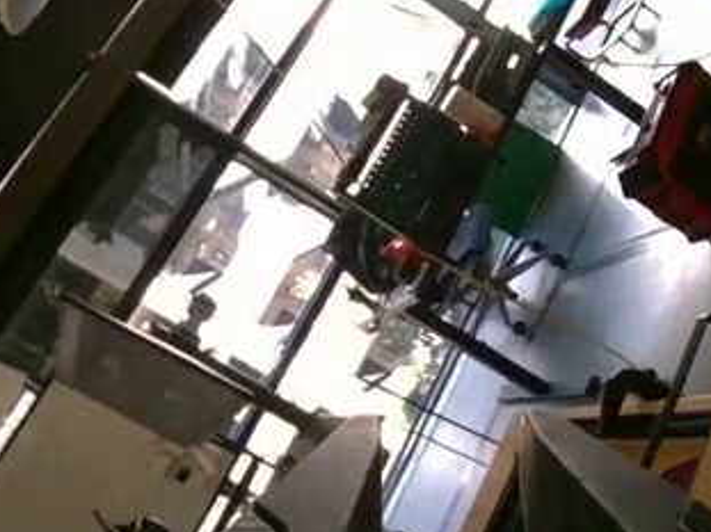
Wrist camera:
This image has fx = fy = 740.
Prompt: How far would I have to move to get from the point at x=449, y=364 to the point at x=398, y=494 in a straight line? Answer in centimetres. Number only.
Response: 68.5

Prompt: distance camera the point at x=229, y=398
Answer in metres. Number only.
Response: 1.213

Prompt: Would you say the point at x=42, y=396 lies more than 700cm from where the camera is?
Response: Nope.

